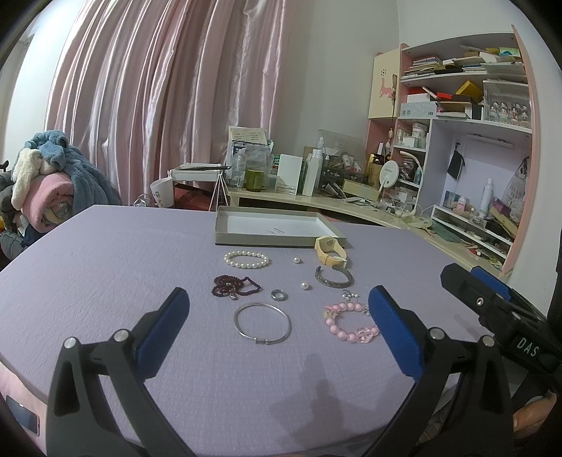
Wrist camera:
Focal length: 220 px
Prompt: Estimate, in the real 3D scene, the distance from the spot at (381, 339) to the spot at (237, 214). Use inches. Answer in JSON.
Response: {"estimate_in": 18.9}

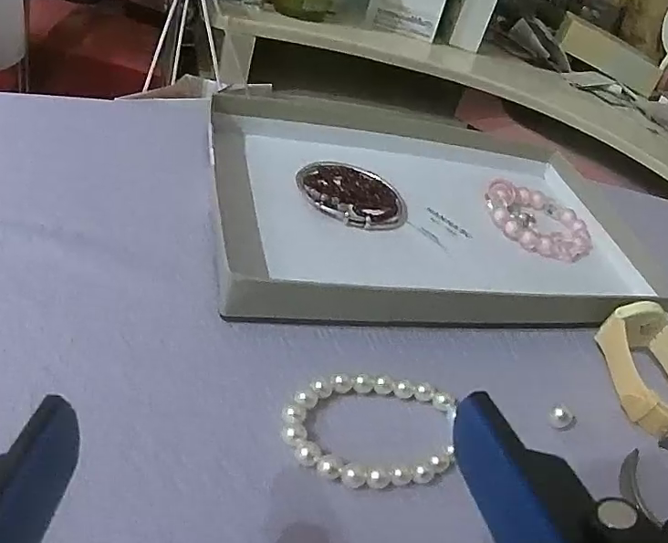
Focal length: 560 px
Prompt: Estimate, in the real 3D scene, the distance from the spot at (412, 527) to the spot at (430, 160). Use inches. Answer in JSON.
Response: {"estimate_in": 11.8}

